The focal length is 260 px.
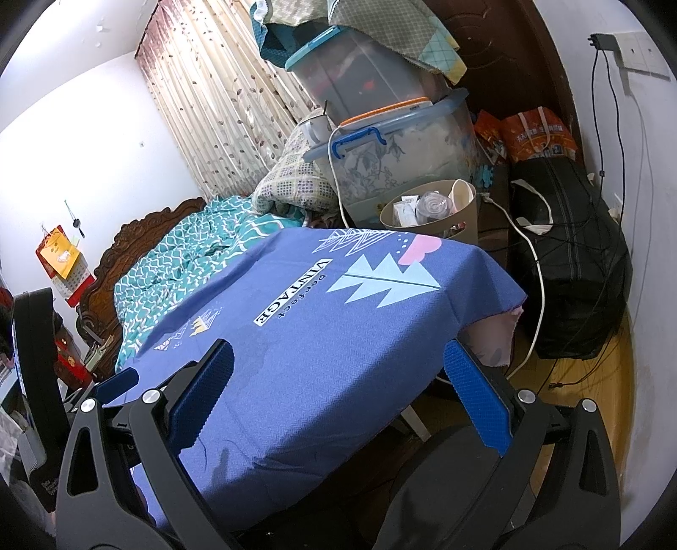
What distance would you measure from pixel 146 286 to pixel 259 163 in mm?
1218

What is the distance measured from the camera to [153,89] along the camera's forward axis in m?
1.685

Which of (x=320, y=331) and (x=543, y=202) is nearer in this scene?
(x=320, y=331)

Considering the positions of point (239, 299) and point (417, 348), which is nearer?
point (417, 348)

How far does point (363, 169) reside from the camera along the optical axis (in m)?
0.666

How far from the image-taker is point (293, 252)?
23.87 inches

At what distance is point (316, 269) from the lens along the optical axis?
1.500ft

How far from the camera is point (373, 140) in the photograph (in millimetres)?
575

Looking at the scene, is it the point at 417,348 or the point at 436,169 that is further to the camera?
the point at 436,169

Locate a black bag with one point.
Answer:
(571, 262)

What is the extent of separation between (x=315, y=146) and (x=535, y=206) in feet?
2.230

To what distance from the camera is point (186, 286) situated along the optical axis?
999mm

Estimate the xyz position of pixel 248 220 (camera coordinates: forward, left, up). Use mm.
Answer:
(1094, 396, 228)

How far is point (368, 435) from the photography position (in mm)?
234

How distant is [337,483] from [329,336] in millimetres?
703

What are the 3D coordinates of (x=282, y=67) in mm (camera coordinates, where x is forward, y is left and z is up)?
(660, 188, 686)

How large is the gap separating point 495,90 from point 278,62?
96.1cm

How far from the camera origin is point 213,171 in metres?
2.089
